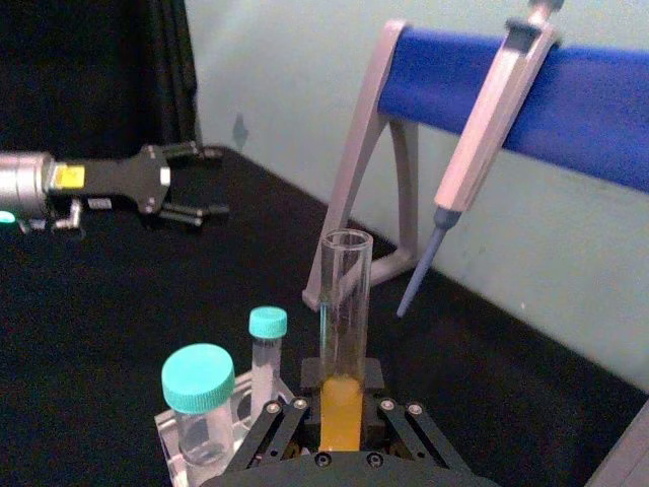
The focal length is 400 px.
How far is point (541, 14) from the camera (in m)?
0.227
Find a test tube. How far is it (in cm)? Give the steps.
Pixel: (343, 405)
Edges: (321, 339), (365, 340)
Apparent span = √((365 - 321)² + (340 - 339)²) = 44 px
Physical span ≈ 1.5 cm
Distance = focal length · physical span / apparent span = 400 · 1.5 / 44 = 13.6 cm
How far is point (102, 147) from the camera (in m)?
0.903
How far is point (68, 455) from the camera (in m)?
0.273
